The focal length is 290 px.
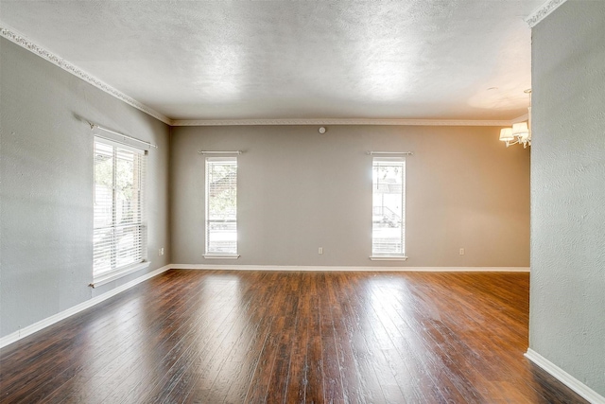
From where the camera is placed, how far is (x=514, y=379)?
6.92ft

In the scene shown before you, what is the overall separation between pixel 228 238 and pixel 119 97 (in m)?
2.87

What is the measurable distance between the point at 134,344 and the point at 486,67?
15.1ft

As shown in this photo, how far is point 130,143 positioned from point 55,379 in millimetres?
3257

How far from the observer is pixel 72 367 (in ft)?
7.36

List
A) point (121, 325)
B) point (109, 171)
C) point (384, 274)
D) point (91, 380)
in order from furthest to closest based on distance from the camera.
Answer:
point (384, 274) > point (109, 171) > point (121, 325) > point (91, 380)

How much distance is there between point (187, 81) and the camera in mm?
3705

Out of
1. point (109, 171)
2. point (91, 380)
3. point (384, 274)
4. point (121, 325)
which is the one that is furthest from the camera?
point (384, 274)

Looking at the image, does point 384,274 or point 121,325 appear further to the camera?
point 384,274

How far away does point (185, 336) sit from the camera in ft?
9.08

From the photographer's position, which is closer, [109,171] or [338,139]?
[109,171]

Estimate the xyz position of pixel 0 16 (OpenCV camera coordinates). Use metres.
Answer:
(-2.52, -1.54, 2.41)

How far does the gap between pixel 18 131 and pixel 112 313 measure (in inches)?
82.8

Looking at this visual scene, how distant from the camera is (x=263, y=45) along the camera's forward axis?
2.83m

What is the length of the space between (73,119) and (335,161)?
3918 millimetres

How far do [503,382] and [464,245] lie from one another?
3756 millimetres

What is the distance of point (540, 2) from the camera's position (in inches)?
86.8

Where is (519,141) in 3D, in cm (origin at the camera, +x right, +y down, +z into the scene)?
(315, -88, 420)

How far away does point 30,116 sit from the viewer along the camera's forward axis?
2848mm

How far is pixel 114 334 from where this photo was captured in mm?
2820

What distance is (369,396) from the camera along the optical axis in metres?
1.91

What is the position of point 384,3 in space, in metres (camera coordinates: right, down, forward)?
(0.63, -1.52, 2.22)
